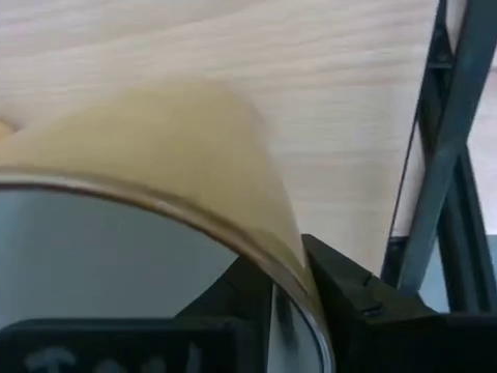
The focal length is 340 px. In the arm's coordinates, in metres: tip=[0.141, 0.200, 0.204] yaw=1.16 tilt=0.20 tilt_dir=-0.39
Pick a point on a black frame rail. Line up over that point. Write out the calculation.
Black frame rail: pixel (467, 63)
Spot straight below the gripper: (270, 146)
Error right in the image ≈ 0.067 m
Error up in the image ≈ 0.048 m
Image right, in the arm's axes = (cos(yaw), sin(yaw)) = (cos(1.16), sin(1.16)) = (0.399, 0.917)
Image up, in the arm's axes = (-sin(yaw), cos(yaw)) = (-0.917, 0.399)
Move = error right × image right + error up × image up = 0.067 × (0.399, 0.917) + 0.048 × (-0.917, 0.399) = (-0.017, 0.081) m
Target = tip + move = (0.141, 0.200) + (-0.017, 0.081) = (0.124, 0.281) m
Distance to move = √((-0.017)² + 0.081²) = 0.083 m
Lined up before the move (within 0.02 m)? 0.083 ≥ 0.02, so no
